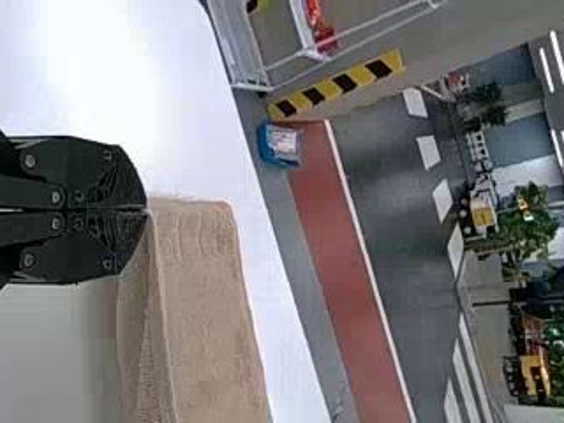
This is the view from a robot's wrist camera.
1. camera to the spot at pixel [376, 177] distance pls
approx. 3896 mm
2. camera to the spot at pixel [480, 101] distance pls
approx. 13209 mm
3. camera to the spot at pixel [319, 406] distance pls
approx. 575 mm
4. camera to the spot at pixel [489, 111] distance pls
approx. 13111 mm
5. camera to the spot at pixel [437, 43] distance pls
approx. 1798 mm
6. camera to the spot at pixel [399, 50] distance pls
approx. 1882 mm
